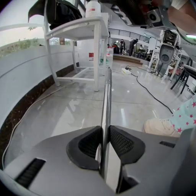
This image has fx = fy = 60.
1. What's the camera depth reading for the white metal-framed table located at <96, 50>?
around 24.4cm
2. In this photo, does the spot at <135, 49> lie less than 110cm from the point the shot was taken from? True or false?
false
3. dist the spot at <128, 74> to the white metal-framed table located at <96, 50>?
around 59.6cm
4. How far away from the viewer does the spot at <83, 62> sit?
around 70.4cm
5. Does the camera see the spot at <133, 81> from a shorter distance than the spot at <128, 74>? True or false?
true
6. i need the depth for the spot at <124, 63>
around 152.7cm
